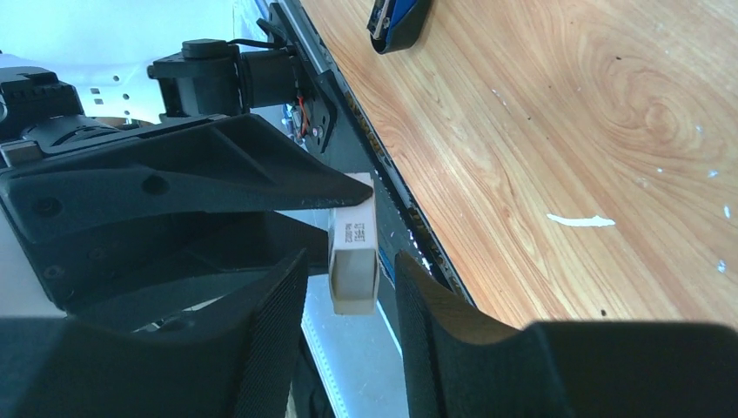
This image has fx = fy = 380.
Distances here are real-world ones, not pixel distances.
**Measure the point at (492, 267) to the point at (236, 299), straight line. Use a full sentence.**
distance from the point at (492, 267) to the point at (236, 299) is roughly 19.1 centimetres

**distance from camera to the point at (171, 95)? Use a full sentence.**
The range from the camera to the point at (171, 95) is 37.4 centimetres.

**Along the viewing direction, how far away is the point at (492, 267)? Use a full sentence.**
The z-distance from the camera to the point at (492, 267) is 24.5 centimetres.

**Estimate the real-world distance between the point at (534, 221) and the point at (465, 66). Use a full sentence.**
The point at (465, 66) lies at a distance from the point at (534, 221) of about 10.0 centimetres.

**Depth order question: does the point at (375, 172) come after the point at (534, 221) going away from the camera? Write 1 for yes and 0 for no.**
1

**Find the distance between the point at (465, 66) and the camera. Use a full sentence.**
The scene depth at the point at (465, 66) is 22.3 centimetres.

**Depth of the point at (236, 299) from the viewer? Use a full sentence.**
The estimated depth of the point at (236, 299) from the camera is 9.3 centimetres.

